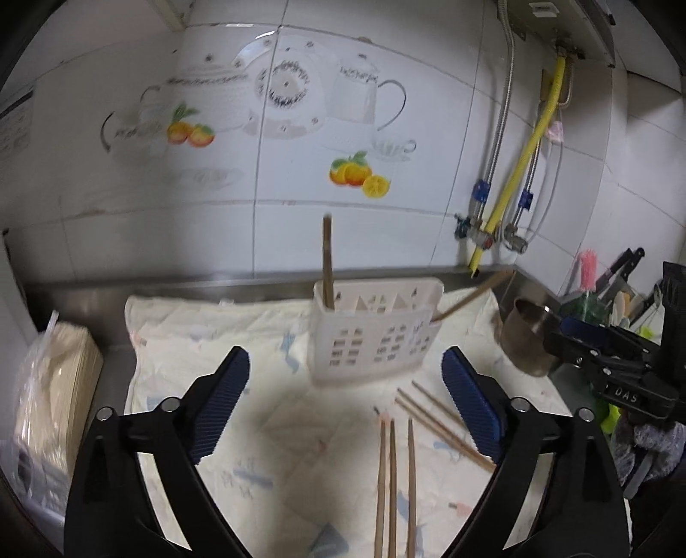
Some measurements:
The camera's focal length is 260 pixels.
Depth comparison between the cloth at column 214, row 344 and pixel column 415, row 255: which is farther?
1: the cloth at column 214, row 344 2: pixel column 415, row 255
2
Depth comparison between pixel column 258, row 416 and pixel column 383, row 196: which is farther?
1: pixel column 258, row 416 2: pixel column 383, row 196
2
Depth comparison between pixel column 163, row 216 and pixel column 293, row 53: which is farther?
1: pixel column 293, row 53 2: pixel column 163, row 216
2
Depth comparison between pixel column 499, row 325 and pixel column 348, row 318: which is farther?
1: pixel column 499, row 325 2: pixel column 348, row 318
1
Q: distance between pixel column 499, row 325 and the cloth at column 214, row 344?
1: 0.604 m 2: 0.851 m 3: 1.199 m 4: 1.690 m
1
